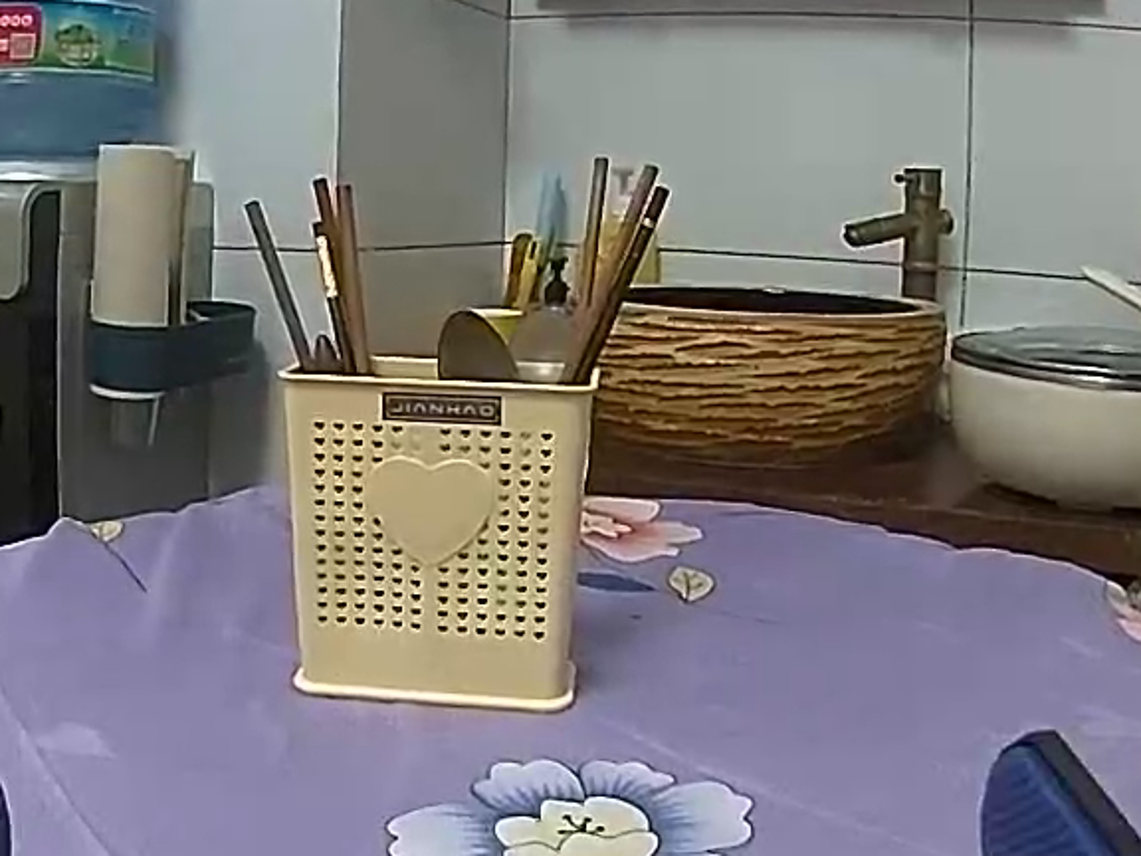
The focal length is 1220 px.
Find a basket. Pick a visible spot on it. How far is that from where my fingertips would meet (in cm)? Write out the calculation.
Where the fingertips would meet: at (509, 740), depth ~ 12.9 cm
Basket: at (428, 490), depth ~ 53.9 cm
Ahead = object depth - fingertip depth = 53.9 - 12.9 = 41.0 cm
Right of the fingertips ~ -3.2 cm
Down from the fingertips ~ 0.1 cm
Straight-line distance = sqrt(ahead**2 + right**2 + down**2) = sqrt(41.0**2 + (-3.2)**2 + 0.1**2) = 41.1 cm
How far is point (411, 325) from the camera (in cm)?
136.6
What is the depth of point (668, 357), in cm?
106.5
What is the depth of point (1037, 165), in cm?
129.2
